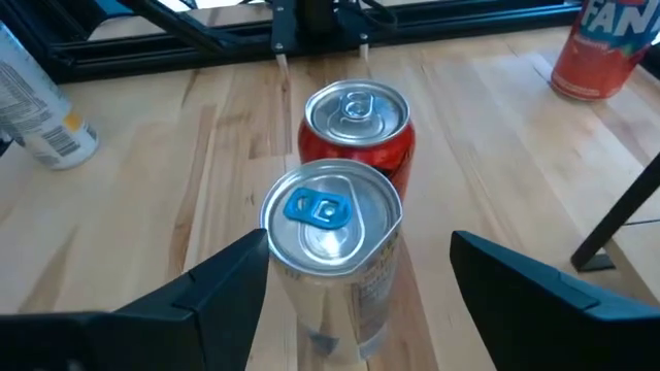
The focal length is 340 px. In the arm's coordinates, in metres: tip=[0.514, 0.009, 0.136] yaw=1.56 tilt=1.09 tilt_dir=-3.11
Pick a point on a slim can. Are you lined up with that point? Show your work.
Slim can: pixel (330, 237)
Where the gripper would land if it went straight down: (368, 265)
Error right in the picture ≈ -0.013 m
Error up in the picture ≈ 0.009 m
Picture right, in the arm's axes = (cos(yaw), sin(yaw)) = (cos(1.56), sin(1.56)) = (0.011, 1.000)
Picture up, in the arm's axes = (-sin(yaw), cos(yaw)) = (-1.000, 0.011)
Move = error right · picture right + error up · picture up = -0.013 · (0.011, 1.000) + 0.009 · (-1.000, 0.011) = (-0.009, -0.013) m
Target = tip + move = (0.514, 0.009) + (-0.009, -0.013) = (0.505, -0.004) m
Distance to move = √((-0.009)² + (-0.013)²) = 0.016 m
Lined up (within 0.02 m)? 0.016 < 0.02, so yes
